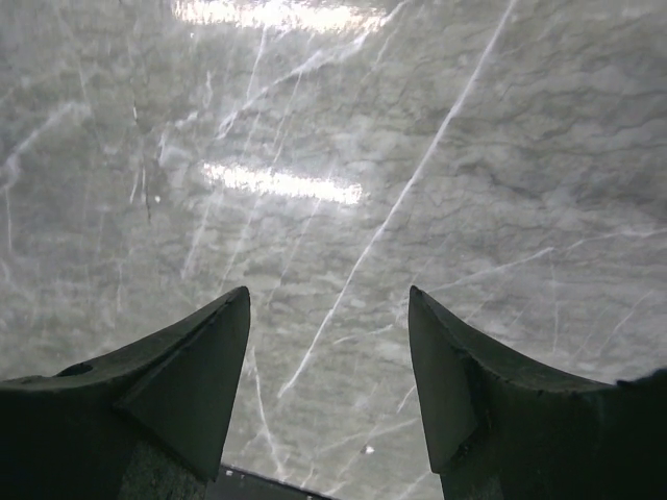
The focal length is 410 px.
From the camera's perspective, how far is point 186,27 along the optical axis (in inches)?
8.82

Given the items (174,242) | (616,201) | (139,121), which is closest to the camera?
(616,201)

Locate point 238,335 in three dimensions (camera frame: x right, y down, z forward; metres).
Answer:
(-0.034, 0.029, 0.134)

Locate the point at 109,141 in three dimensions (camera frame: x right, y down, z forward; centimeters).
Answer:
(-15.3, -7.0, 26.7)

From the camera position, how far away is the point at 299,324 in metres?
0.288

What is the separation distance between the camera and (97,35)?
24.0 centimetres

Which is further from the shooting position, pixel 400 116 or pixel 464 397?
pixel 400 116

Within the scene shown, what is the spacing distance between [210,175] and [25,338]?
11.01 inches

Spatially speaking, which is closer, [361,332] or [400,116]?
[400,116]

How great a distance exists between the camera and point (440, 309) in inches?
4.78

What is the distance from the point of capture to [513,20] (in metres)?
0.184

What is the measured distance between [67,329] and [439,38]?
1.232 ft

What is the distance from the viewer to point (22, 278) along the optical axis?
348mm

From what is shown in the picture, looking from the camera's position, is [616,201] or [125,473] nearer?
[125,473]

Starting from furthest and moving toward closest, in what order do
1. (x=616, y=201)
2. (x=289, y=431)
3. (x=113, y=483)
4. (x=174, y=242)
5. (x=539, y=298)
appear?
(x=289, y=431) → (x=174, y=242) → (x=539, y=298) → (x=616, y=201) → (x=113, y=483)

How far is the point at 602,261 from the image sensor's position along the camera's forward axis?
0.713 ft

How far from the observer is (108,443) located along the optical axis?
6.2 centimetres

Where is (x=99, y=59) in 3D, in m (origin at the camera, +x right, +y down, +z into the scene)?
(-0.147, -0.114, 0.246)

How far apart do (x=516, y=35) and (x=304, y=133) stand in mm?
115

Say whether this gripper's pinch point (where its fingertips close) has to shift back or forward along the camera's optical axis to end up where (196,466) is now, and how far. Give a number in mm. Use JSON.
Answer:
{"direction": "back", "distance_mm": 51}

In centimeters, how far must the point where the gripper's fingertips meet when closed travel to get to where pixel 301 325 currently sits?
14.5

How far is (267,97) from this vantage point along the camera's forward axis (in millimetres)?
228

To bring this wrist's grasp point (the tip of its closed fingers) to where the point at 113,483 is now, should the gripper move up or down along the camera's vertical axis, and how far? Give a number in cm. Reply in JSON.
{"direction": "down", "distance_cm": 2.1}

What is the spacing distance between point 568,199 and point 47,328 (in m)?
0.426

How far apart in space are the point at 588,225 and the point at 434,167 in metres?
0.085

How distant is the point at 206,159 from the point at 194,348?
18.3 centimetres

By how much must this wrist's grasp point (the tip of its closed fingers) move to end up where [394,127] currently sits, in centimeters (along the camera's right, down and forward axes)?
(3.3, -8.2, 6.8)
